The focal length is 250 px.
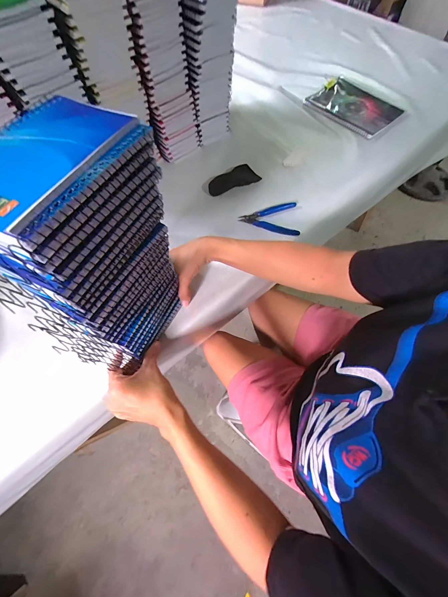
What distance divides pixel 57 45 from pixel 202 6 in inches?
9.14

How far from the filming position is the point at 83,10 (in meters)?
0.33

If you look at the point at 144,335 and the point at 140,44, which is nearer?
the point at 144,335

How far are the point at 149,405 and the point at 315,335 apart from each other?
1.316 feet

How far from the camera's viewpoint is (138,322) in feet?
1.07

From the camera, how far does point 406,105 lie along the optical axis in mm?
726

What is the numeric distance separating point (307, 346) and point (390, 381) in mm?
346

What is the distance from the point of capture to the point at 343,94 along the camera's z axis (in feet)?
2.17

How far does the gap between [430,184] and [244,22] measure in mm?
1517

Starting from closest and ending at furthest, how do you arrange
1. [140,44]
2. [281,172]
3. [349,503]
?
[349,503] → [140,44] → [281,172]

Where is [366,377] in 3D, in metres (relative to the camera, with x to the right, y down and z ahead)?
(0.145, 0.081, 0.255)

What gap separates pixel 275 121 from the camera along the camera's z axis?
0.62 meters

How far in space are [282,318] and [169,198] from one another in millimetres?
410

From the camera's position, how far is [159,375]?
33.8cm

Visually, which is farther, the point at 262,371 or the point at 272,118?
the point at 272,118

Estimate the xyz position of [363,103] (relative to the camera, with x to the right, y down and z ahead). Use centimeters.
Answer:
(36.8, -51.5, 65.7)

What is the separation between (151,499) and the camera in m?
0.98

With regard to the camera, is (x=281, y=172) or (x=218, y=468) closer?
(x=218, y=468)

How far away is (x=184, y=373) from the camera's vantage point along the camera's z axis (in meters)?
1.10

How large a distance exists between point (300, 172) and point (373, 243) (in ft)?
3.83

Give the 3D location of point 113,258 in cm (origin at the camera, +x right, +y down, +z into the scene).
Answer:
(-10.5, -3.8, 23.8)

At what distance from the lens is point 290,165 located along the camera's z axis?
1.842 ft

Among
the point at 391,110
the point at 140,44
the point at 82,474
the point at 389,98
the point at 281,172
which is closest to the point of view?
the point at 140,44
